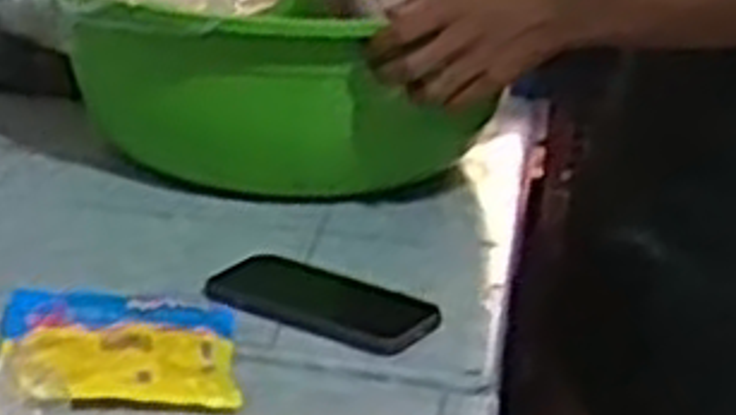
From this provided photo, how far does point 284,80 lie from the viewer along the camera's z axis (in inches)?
46.34

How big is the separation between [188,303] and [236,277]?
0.076 m

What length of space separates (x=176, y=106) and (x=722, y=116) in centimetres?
42.4

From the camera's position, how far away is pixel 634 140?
1242 mm

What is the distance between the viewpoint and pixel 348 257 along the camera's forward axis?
108.9 centimetres

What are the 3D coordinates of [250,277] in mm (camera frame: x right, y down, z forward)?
(-80, 48, 1062)

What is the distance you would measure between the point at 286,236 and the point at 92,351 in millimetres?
237

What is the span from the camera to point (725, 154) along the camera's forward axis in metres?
1.098

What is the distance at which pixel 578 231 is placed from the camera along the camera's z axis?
4.531 feet

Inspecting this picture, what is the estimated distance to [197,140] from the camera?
4.151 ft

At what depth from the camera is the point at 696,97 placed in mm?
1111

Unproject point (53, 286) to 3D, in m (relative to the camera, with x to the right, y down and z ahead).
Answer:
(-0.205, 0.052, 0.999)

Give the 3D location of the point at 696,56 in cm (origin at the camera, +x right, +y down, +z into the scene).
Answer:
(22.6, -10.5, 111.4)

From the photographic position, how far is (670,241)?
3.987 ft

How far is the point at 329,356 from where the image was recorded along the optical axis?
979mm
